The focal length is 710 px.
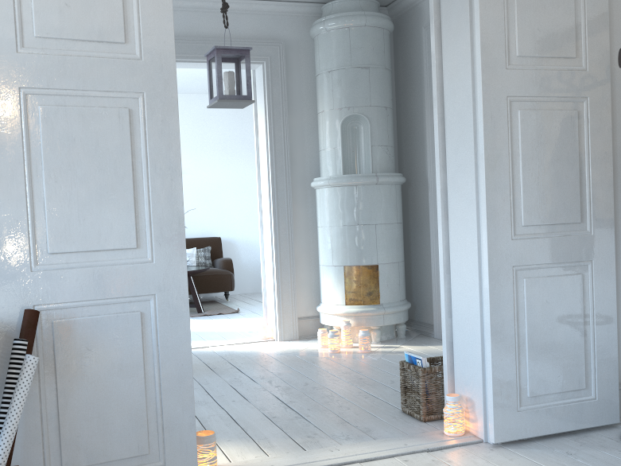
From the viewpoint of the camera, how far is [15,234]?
2272mm

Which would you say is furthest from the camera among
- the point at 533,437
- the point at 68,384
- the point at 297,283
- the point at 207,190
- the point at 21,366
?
the point at 207,190

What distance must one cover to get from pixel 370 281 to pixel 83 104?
350 centimetres

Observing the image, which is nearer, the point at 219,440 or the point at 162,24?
the point at 162,24

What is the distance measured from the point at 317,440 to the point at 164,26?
1903 millimetres

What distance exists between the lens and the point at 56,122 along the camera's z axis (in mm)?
2338

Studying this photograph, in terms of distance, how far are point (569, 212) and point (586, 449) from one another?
101 cm

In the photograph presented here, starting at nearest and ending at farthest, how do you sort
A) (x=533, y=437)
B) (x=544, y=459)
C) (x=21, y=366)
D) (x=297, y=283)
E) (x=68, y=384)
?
(x=21, y=366)
(x=68, y=384)
(x=544, y=459)
(x=533, y=437)
(x=297, y=283)

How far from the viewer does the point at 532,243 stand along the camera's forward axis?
307 centimetres

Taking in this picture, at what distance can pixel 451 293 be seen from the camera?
132 inches

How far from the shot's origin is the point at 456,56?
10.4ft

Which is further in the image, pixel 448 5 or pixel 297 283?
pixel 297 283

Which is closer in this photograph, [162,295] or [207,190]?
[162,295]

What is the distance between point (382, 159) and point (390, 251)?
2.41ft

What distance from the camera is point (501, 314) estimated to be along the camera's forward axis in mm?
3018

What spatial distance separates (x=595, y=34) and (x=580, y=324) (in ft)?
4.18

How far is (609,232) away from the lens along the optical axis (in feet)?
10.5

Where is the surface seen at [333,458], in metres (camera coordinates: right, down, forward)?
(0.10, 0.94, 2.92)

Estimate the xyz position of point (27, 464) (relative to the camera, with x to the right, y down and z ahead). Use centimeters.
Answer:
(-94, 77, 228)

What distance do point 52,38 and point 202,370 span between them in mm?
2960

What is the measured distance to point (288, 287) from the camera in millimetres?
5917

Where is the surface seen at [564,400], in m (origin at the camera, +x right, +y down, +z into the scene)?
(1.12, 0.74, 3.14)

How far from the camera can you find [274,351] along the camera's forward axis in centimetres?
542
